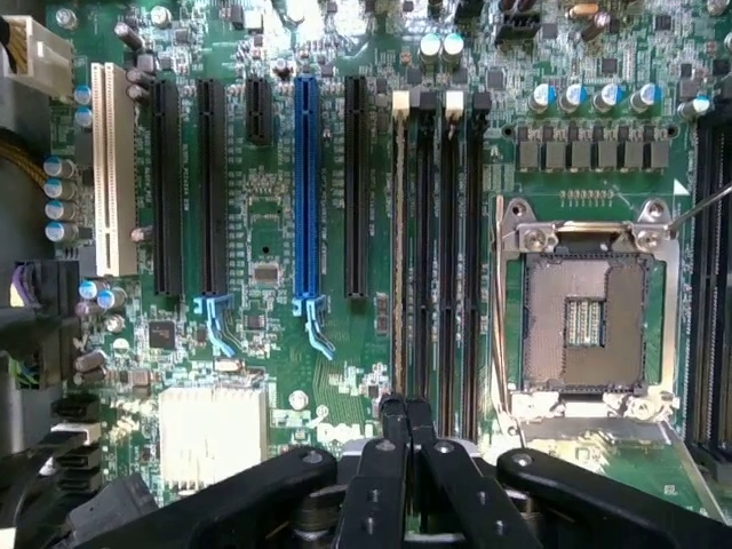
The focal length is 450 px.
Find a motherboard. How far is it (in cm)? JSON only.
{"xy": [324, 206], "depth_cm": 19.2}
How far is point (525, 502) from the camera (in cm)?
9.7
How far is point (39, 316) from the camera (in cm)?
14.9
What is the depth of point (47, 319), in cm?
15.4
